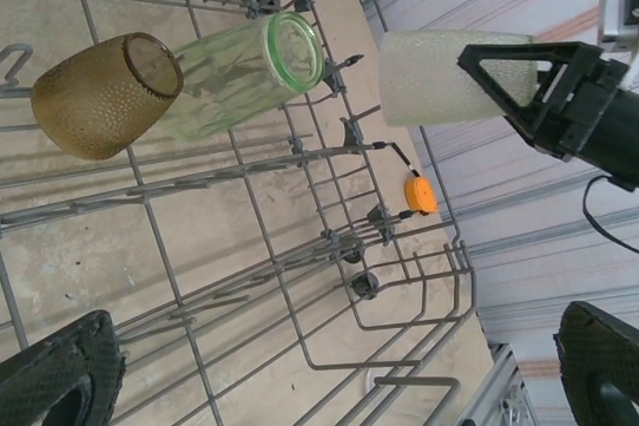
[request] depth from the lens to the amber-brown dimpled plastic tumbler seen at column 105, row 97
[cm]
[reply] 29.1 centimeters
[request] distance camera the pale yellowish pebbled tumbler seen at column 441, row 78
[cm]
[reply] 34.7 centimeters
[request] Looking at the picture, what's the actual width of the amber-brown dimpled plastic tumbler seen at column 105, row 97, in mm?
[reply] 66 millimeters
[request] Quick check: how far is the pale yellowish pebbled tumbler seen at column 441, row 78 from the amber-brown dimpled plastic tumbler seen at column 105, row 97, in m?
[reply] 0.235 meters
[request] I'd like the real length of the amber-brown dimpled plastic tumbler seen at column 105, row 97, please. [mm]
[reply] 98 millimeters
